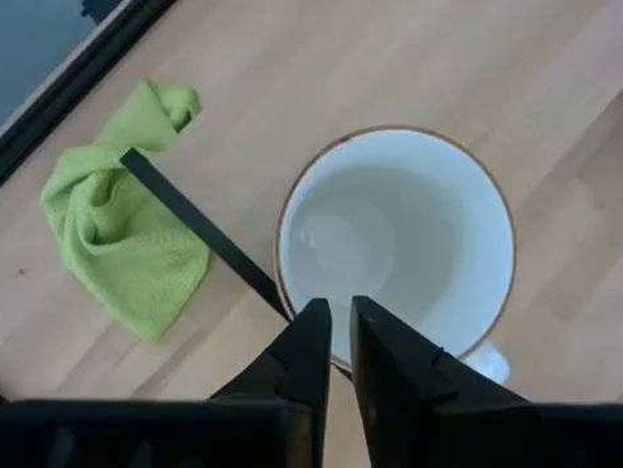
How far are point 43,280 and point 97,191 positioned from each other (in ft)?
0.365

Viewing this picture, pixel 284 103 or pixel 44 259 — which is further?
pixel 44 259

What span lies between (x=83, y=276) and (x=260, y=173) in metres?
0.212

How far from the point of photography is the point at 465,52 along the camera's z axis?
0.956 ft

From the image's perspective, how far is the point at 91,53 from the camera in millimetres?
384

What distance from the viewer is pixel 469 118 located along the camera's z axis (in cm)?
29.0

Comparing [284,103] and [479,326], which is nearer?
[479,326]

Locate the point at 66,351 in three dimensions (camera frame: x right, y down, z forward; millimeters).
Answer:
(-232, 111, 386)

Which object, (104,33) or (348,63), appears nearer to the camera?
(348,63)

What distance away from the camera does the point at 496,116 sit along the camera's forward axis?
0.960 ft

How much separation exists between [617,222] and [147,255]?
0.496 m

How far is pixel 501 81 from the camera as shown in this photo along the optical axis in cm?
29.4

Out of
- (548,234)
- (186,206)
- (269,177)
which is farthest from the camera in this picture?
(548,234)

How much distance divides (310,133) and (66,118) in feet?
0.867

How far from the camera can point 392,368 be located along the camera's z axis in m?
0.070

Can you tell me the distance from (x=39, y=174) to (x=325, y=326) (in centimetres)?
40.8

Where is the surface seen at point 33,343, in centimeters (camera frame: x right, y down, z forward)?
(-26.2, 10.3, 38.2)

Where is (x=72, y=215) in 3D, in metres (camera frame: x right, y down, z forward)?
(-0.211, -0.016, 0.362)

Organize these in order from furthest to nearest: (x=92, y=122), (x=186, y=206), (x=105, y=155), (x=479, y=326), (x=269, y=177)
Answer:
(x=92, y=122) → (x=105, y=155) → (x=269, y=177) → (x=186, y=206) → (x=479, y=326)

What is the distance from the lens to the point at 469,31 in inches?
11.50

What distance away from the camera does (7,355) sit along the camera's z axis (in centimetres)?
37.8

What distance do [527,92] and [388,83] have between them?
0.326 ft

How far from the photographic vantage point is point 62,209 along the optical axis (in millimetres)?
374
